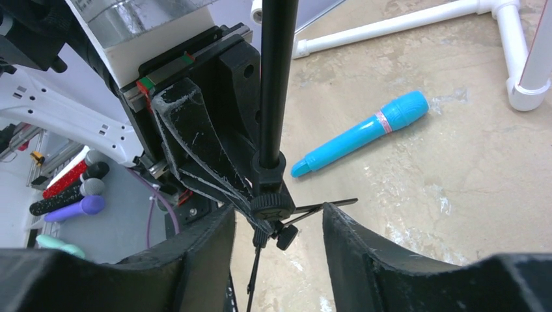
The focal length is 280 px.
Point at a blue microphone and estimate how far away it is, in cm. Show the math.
Location: (407, 107)
Edge pixels: (293, 166), (426, 100)
Size in pixels = √((426 - 293)² + (166 - 100)²) = 148 px
True size ≈ 22.4 cm
Distance from the camera = focal length · true size / size in pixels = 280 · 22.4 / 148 = 42.4 cm
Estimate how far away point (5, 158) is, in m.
1.319
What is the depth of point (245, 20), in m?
0.665
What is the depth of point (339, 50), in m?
0.574
